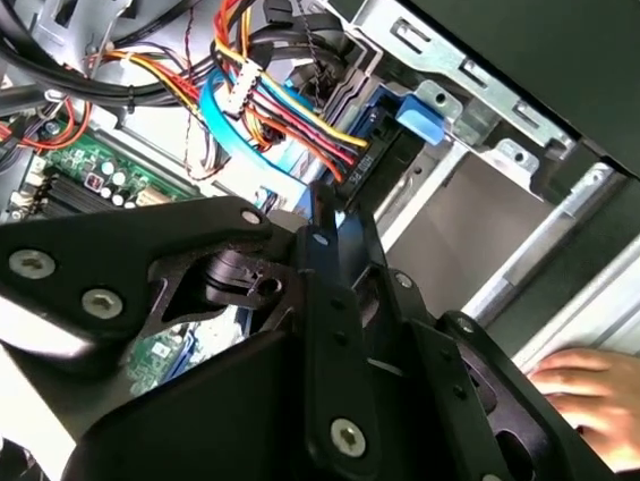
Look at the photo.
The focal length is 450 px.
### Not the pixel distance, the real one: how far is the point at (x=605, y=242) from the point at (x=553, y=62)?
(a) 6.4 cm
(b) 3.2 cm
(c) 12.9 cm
(a)

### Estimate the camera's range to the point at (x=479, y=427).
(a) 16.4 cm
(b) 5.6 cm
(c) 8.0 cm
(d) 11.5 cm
(c)

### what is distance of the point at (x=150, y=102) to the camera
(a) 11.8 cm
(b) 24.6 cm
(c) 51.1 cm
(b)

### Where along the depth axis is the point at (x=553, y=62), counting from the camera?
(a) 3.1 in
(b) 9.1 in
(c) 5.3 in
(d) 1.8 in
(c)

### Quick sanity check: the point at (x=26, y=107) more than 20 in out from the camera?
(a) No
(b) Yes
(a)

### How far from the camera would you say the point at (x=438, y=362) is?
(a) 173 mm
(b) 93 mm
(b)

